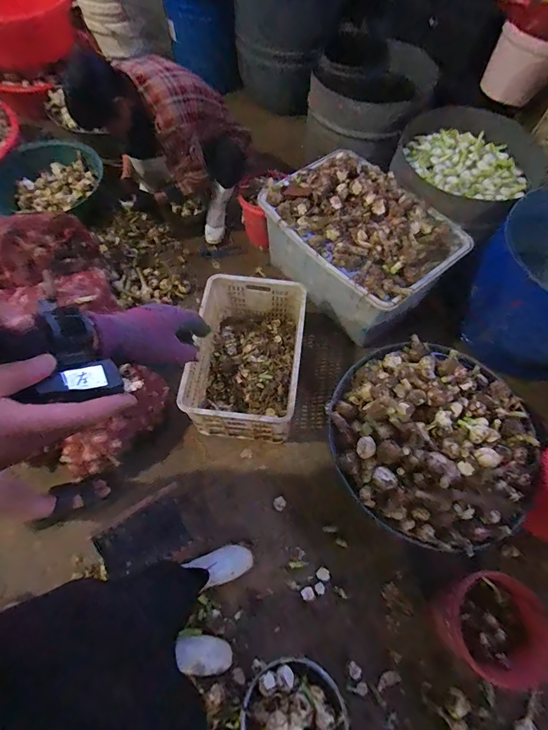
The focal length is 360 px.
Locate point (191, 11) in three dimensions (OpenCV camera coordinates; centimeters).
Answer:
(-45.6, -195.4, 198.2)

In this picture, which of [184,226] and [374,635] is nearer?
[374,635]

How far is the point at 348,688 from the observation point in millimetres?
1057

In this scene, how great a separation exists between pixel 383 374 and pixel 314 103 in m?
1.295

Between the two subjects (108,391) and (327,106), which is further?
(327,106)

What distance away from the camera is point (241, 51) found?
207.3cm

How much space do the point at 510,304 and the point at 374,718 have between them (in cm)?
143.6

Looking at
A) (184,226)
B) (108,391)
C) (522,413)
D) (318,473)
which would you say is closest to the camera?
(108,391)

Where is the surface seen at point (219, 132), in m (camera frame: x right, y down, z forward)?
(-0.239, -1.020, 1.572)

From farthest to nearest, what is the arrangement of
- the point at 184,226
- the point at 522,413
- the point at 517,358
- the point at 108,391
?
the point at 184,226, the point at 517,358, the point at 522,413, the point at 108,391

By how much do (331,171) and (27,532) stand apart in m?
1.691

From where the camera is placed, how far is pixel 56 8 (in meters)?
1.902

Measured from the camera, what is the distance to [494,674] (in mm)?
974

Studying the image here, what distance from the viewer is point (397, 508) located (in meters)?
1.011

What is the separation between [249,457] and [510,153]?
175.3cm

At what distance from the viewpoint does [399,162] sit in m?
1.538

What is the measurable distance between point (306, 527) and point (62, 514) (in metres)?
0.822

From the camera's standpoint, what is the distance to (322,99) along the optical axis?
1.609 metres

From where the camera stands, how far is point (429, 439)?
43.03 inches

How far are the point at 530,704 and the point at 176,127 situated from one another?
2243 millimetres

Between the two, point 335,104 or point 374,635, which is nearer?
point 374,635

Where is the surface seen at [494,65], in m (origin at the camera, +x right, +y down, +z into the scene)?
(1.014, -1.374, 1.649)

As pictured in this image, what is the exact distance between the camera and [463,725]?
1009 millimetres
